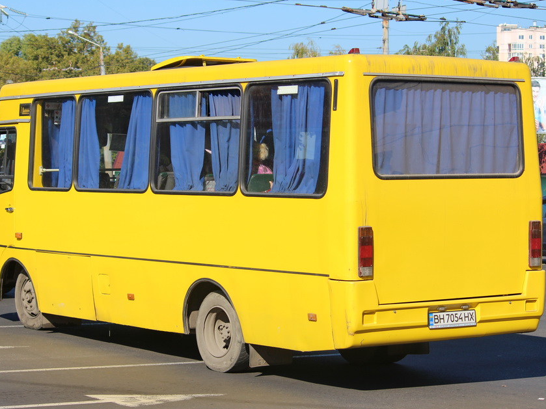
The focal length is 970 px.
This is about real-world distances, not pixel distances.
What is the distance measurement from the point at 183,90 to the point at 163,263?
5.65 feet

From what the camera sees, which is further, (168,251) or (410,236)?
(168,251)

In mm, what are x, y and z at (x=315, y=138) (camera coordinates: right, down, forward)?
(358, -553, 8049)

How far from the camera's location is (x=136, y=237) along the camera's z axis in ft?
32.5

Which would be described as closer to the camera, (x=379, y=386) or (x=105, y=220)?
(x=379, y=386)

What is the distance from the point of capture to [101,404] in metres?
7.61

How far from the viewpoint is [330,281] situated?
777cm

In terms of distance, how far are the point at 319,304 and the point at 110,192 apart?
3314mm

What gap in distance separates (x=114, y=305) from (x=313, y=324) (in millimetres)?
3081

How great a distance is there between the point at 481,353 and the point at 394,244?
3.20 meters

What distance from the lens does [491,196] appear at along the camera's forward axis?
8.44 meters

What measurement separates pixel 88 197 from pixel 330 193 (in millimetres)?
3700

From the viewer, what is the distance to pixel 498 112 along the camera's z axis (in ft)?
28.4

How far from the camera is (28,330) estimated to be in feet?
39.2

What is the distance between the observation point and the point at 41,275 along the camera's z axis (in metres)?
11.4

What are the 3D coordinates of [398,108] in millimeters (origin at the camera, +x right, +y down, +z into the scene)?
(1051, -801, 8102)

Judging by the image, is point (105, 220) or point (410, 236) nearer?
point (410, 236)

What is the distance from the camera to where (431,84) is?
8289mm

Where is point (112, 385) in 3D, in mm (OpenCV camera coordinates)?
(-1412, 1595, 8445)

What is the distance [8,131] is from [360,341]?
626 centimetres

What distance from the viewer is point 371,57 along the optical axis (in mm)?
7951
